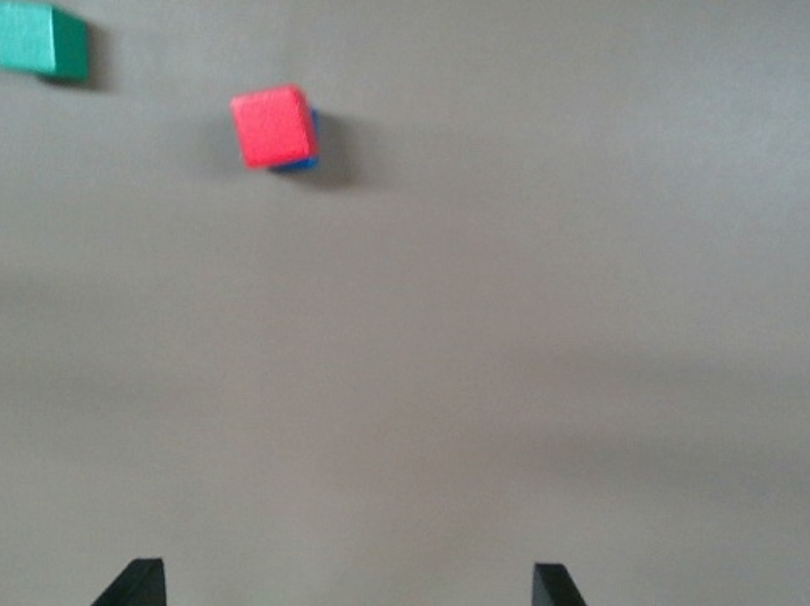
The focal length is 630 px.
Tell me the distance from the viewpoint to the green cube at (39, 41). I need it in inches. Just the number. 18.7
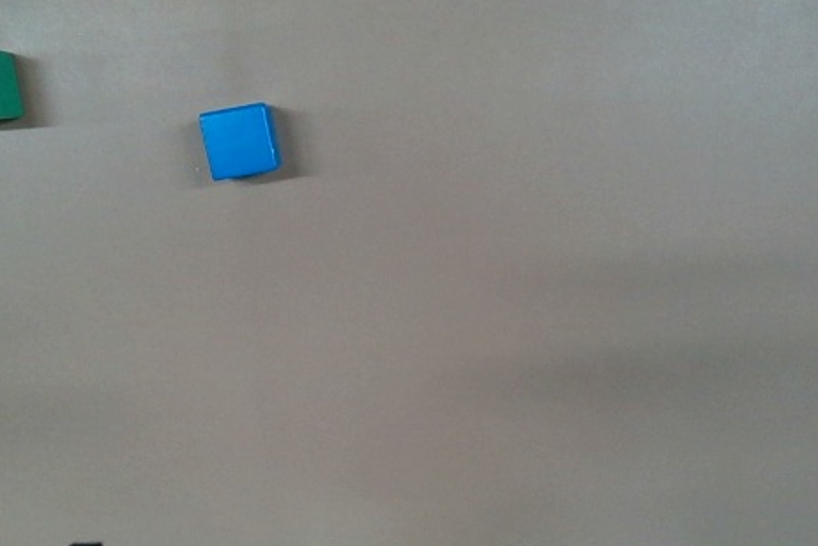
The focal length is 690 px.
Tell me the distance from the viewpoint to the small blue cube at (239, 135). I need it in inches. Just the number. 19.8
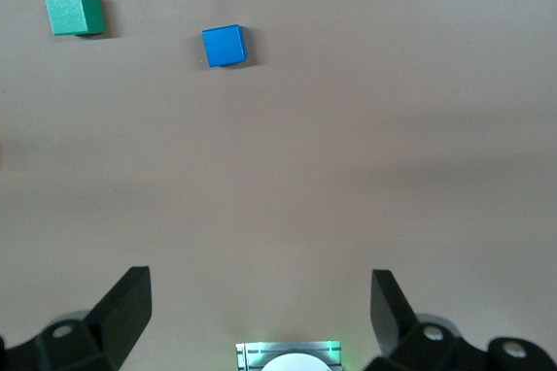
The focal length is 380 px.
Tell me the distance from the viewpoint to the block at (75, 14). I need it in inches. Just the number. 19.1
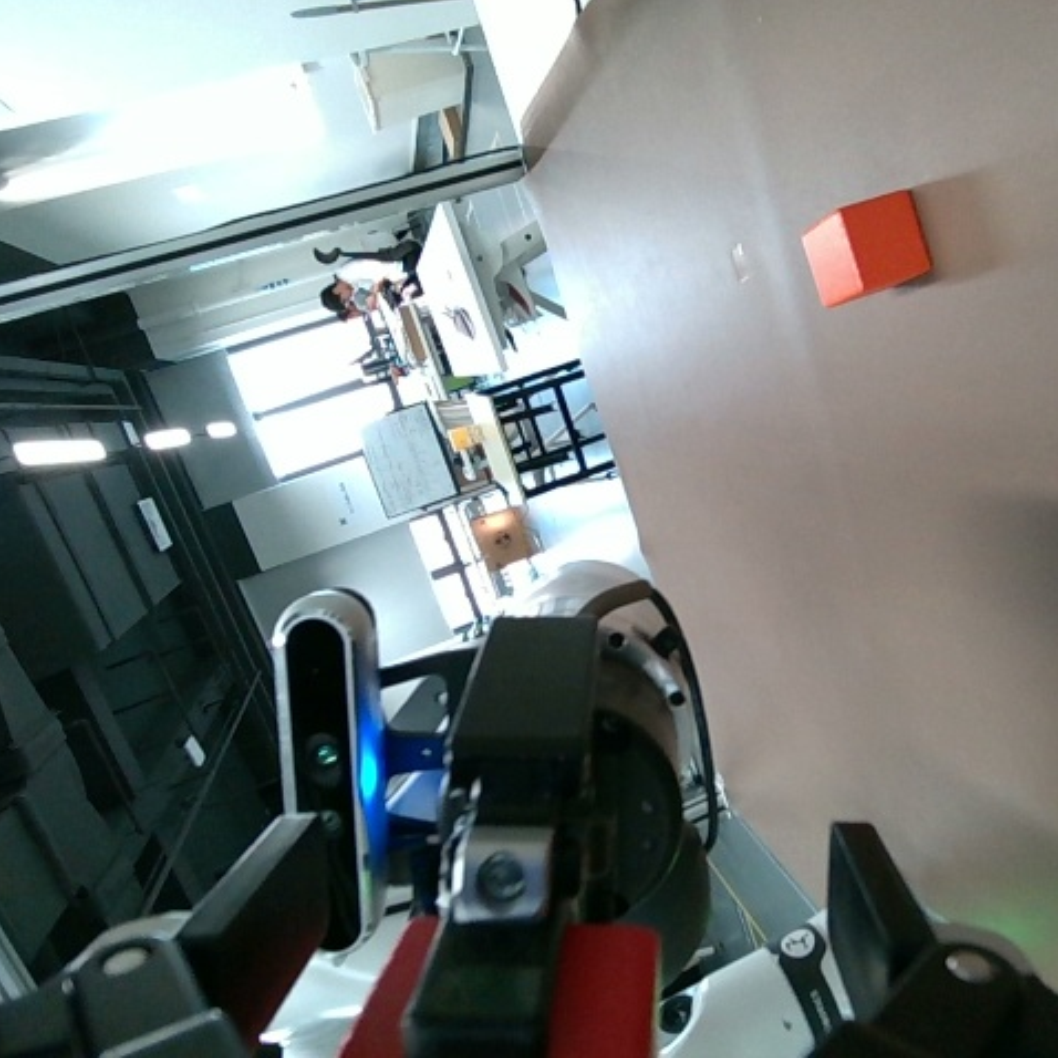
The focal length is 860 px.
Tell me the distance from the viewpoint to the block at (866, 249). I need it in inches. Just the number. 18.8
